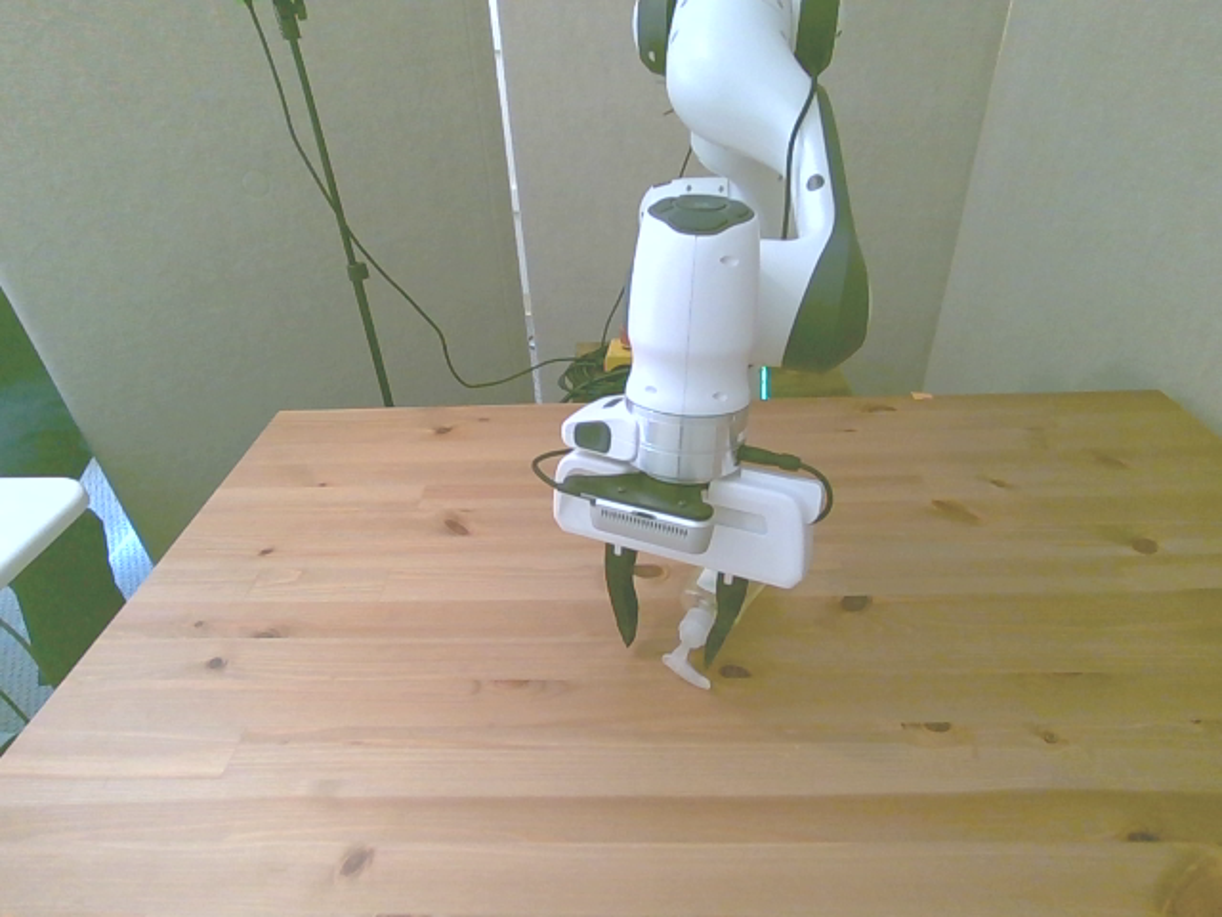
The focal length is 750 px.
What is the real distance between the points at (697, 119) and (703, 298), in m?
0.273
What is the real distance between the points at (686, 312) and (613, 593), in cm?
25.1
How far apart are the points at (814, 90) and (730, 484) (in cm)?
33.6
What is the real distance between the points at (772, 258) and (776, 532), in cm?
19.7
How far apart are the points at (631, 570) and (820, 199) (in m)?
0.324
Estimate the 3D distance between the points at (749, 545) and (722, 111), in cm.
36.4
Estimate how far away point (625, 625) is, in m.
0.619
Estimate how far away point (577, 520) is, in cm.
59.1
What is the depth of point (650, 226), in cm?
47.3
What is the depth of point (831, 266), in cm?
53.4
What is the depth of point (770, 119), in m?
0.609
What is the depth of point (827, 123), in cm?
59.7
